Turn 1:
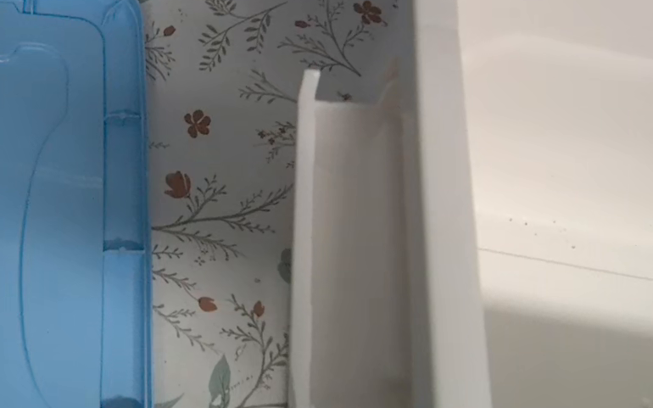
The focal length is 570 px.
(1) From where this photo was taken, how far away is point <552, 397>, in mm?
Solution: 347 mm
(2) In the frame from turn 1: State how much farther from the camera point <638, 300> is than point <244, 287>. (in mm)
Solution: 81 mm
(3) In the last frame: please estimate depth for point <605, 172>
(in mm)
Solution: 348 mm
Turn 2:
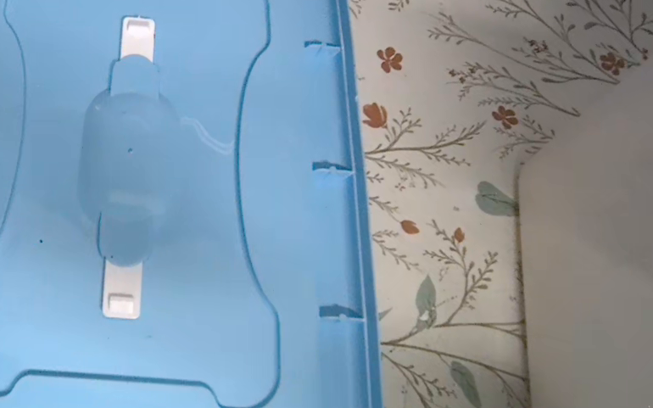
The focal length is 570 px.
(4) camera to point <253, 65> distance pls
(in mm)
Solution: 338 mm
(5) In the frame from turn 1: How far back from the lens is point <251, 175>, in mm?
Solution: 333 mm
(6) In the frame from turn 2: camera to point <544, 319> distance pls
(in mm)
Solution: 325 mm
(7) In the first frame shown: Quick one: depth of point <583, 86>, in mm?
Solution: 286 mm
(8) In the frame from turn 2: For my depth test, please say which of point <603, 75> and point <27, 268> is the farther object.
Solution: Point <603, 75>
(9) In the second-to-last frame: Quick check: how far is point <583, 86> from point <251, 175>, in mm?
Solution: 154 mm
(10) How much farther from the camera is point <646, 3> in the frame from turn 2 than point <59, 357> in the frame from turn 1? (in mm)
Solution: 218 mm
